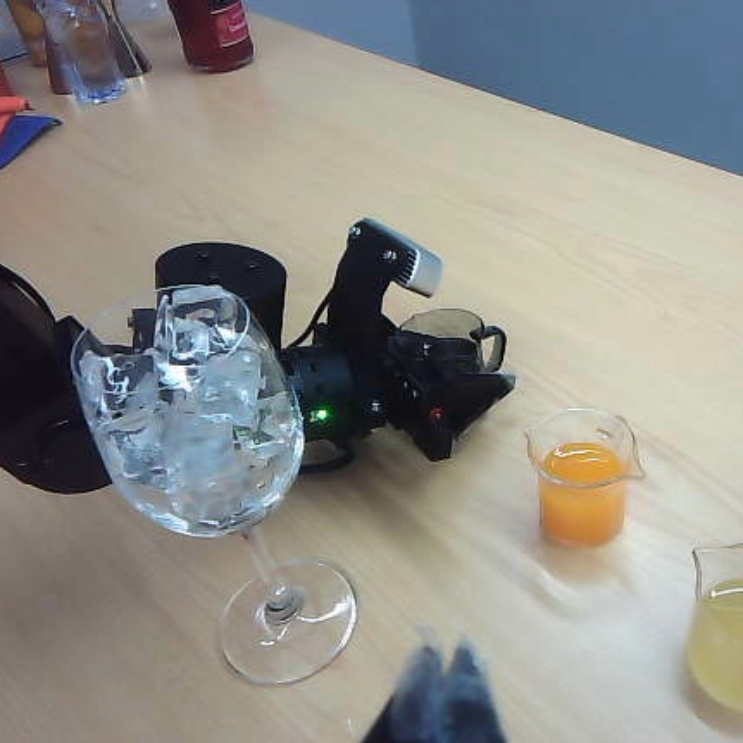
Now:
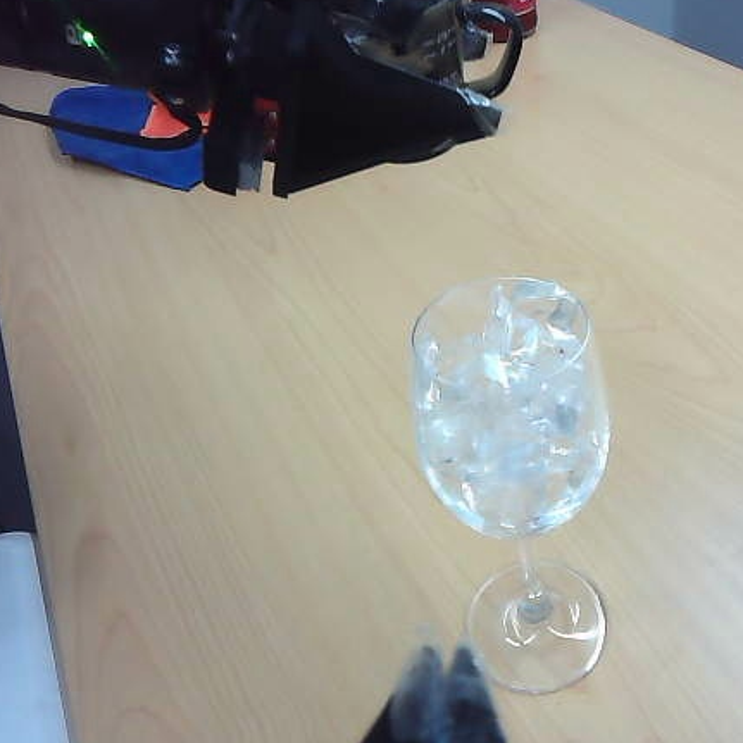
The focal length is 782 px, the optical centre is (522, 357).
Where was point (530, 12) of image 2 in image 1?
[243, 41]
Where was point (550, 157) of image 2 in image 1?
[277, 179]
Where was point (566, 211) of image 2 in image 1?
[296, 229]
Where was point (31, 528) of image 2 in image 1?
out of view
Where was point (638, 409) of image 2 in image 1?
hidden
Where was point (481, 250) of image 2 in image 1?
hidden
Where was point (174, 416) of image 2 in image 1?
out of view
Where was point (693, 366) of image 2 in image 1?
hidden
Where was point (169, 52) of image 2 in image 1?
moved
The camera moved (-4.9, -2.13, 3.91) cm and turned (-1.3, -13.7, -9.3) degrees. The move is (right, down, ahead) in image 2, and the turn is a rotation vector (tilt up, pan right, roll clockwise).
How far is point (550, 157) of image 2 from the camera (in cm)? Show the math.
Same point in image 1: (277, 179)
Lens distortion: small
With the camera's turn undone = (277, 179) rotated by (1.3, 13.7, 9.3) degrees = (502, 146)
Parallax in x = 502 - 550 = -48 px
Pixels from centre = 502 - 522 = -20 px
Depth = (focal length * move right - pixels from centre * move ahead) / parallax = (782 * (-4.9) - (-20) * 3.91) / (-48) = (-3831.8 - (-78.2)) / (-48) = -3753.6 / (-48) = 78.2 cm
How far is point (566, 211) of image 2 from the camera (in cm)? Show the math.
Same point in image 1: (296, 229)
Lens distortion: small
With the camera's turn undone = (296, 229) rotated by (1.3, 13.7, 9.3) degrees = (512, 197)
Parallax in x = 512 - 566 = -54 px
Pixels from centre = 512 - 522 = -10 px
Depth = (focal length * move right - pixels from centre * move ahead) / parallax = (782 * (-4.9) - (-10) * 3.91) / (-54) = (-3831.8 - (-39.1)) / (-54) = -3792.7 / (-54) = 70.2 cm
